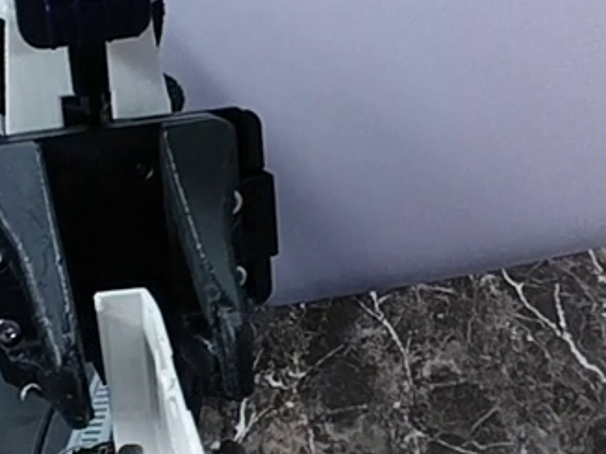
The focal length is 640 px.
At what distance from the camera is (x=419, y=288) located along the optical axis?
2.454 ft

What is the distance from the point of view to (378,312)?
0.722 metres

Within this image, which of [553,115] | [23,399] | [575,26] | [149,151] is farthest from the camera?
[553,115]

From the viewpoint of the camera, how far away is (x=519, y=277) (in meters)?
0.734

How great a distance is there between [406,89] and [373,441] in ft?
1.200

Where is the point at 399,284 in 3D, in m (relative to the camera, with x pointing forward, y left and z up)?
(0.800, -0.122, -0.073)

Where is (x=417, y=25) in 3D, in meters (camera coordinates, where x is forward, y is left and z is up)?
(0.647, -0.127, 0.209)

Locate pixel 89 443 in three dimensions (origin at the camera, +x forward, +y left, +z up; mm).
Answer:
(589, 204, -223)

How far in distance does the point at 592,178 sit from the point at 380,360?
360mm

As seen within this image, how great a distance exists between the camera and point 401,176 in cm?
72.9

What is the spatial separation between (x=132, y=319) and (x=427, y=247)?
2.253 feet

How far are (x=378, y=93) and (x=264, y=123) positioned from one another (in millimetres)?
130

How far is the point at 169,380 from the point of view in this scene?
10.0 cm

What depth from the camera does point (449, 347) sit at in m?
0.654

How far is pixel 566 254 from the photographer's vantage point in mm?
805

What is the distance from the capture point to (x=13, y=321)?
6.33 inches

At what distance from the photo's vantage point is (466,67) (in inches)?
26.52

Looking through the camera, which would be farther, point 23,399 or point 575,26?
point 575,26

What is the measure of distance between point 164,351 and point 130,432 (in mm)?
23

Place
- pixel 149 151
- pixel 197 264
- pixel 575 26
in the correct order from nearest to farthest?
1. pixel 197 264
2. pixel 149 151
3. pixel 575 26

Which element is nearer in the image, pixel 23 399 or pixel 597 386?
pixel 597 386

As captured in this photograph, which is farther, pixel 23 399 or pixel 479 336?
pixel 479 336
